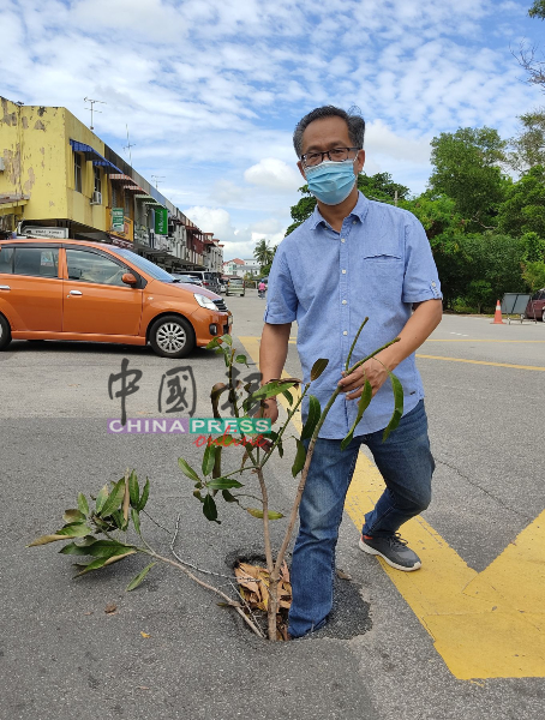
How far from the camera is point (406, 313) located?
2.27m

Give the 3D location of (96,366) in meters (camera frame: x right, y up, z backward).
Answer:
(-2.21, -0.08, -8.02)

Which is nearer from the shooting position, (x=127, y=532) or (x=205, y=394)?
(x=127, y=532)

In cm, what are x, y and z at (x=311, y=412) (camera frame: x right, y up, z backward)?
(12, -16, -194)

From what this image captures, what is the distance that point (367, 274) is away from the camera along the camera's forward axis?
7.17ft

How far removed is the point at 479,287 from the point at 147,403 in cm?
3226

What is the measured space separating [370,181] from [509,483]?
191 feet

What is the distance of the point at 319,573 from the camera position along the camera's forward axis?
2199mm

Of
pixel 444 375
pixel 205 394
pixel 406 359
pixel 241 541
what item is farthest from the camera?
pixel 444 375

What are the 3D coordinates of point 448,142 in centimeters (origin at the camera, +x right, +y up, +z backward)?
(1523, 1887, -5534)

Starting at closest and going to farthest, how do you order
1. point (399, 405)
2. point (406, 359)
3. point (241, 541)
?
point (399, 405)
point (406, 359)
point (241, 541)

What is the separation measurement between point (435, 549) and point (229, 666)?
1.32m

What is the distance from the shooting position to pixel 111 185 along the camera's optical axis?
104 feet

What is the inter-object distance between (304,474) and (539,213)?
118 ft

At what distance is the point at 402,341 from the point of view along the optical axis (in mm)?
2066

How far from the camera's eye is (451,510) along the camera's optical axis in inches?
137

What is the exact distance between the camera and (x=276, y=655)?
6.82 ft

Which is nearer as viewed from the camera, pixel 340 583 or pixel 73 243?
pixel 340 583

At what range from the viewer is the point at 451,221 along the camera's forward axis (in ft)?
115

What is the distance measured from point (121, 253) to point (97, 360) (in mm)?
1625

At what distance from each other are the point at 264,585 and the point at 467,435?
10.4 ft

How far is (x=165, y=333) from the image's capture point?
8930 mm

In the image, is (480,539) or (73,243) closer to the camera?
(480,539)
